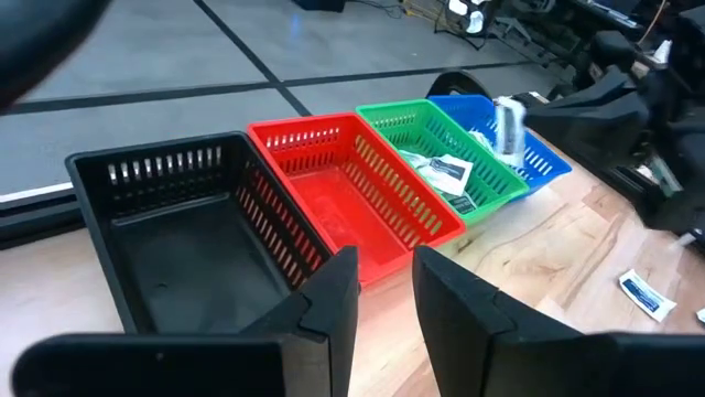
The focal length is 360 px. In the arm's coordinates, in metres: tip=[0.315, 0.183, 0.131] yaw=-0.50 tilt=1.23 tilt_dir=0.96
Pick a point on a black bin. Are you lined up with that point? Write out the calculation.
Black bin: pixel (176, 237)
Spot straight below the gripper: below the image
Offset right in the image ~ -0.103 m
Offset up in the image ~ 0.101 m
Image right, in the arm's axes = (cos(yaw), sin(yaw)) = (cos(-0.50), sin(-0.50)) = (0.878, -0.479)
Image up, in the arm's axes = (-sin(yaw), cos(yaw)) = (0.479, 0.878)
Move = offset right * image right + offset up * image up = -0.103 * (0.878, -0.479) + 0.101 * (0.479, 0.878) = (-0.042, 0.138) m
New position = tip + move = (0.315, 0.183) + (-0.042, 0.138) = (0.273, 0.321) m
Distance to move = sqrt((-0.042)**2 + 0.138**2) = 0.144 m
Lined up (within 0.02 m)? 0.144 >= 0.02, so no
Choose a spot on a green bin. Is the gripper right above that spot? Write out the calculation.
Green bin: pixel (441, 149)
Spot straight below the gripper: below the image
Offset right in the image ~ 0.120 m
Offset up in the image ~ 0.275 m
Image right, in the arm's axes = (cos(yaw), sin(yaw)) = (cos(-0.50), sin(-0.50)) = (0.878, -0.479)
Image up, in the arm's axes = (-sin(yaw), cos(yaw)) = (0.479, 0.878)
Move = offset right * image right + offset up * image up = 0.120 * (0.878, -0.479) + 0.275 * (0.479, 0.878) = (0.237, 0.184) m
New position = tip + move = (0.315, 0.183) + (0.237, 0.184) = (0.552, 0.367) m
Distance to move = sqrt(0.237**2 + 0.184**2) = 0.300 m
Lined up (within 0.02 m)? 0.300 >= 0.02, so no
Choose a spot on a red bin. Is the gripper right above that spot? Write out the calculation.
Red bin: pixel (342, 189)
Spot straight below the gripper: below the image
Offset right in the image ~ 0.013 m
Offset up in the image ~ 0.195 m
Image right, in the arm's axes = (cos(yaw), sin(yaw)) = (cos(-0.50), sin(-0.50)) = (0.878, -0.479)
Image up, in the arm's axes = (-sin(yaw), cos(yaw)) = (0.479, 0.878)
Move = offset right * image right + offset up * image up = 0.013 * (0.878, -0.479) + 0.195 * (0.479, 0.878) = (0.105, 0.165) m
New position = tip + move = (0.315, 0.183) + (0.105, 0.165) = (0.420, 0.348) m
Distance to move = sqrt(0.105**2 + 0.165**2) = 0.196 m
Lined up (within 0.02 m)? 0.196 >= 0.02, so no
